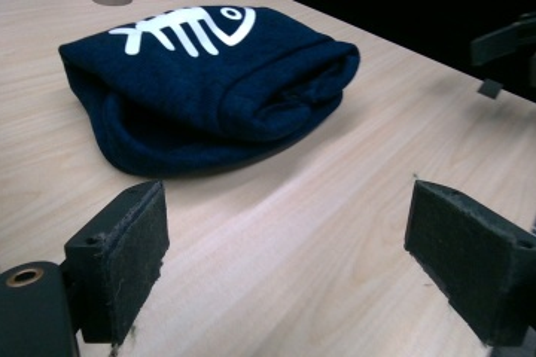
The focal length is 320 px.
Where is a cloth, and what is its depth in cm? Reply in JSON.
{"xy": [207, 84], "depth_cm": 21.7}
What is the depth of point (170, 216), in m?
0.195
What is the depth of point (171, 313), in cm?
15.5
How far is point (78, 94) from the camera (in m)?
0.238
